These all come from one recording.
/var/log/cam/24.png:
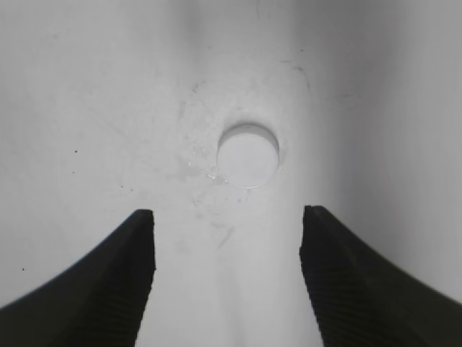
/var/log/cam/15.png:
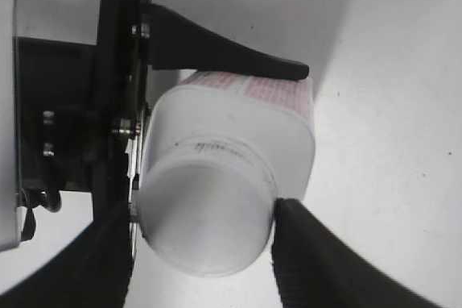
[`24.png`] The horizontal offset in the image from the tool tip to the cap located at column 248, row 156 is 1.4 centimetres right.
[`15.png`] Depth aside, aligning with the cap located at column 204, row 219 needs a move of 0.1 centimetres right and 1.0 centimetres up.
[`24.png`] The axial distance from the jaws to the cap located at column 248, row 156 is 10.2 centimetres.
